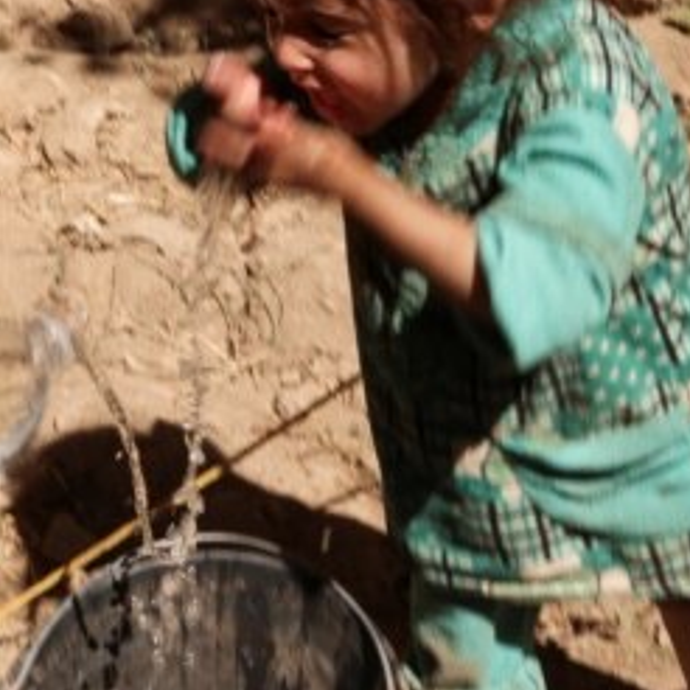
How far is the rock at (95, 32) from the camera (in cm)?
375.2
